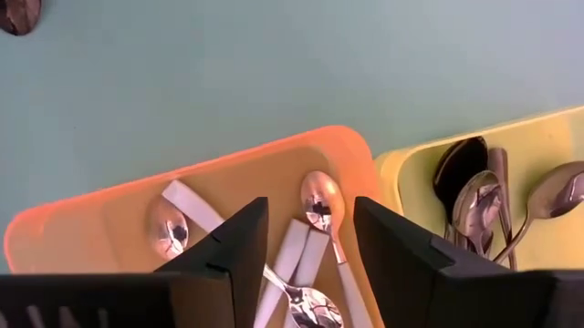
Before approaching the dark spoon at x=16, y=27, how far must I move horizontally and vertically to be lined up, in inches? No need to be exact. 8 inches left and 3 inches up, roughly.
Do we move right or left to line up with the orange tray at x=78, y=235? Pretty sure it's left.
You're trying to reach the yellow tray at x=542, y=139. Move left or right? Right.
What is the depth gap between the gripper fingertips and the dark spoon at x=16, y=27, along the approach direction only, in inches? No need to be exact. Still 5 inches.
If the gripper moves 1.6 inches in the direction it points, is it still short of the orange tray at x=78, y=235, or not? Return a boolean. True
If we only count the gripper's forward direction, how far is the yellow tray at x=542, y=139 from the fingertips, in inches? No need to be exact. Around 5 inches to go.
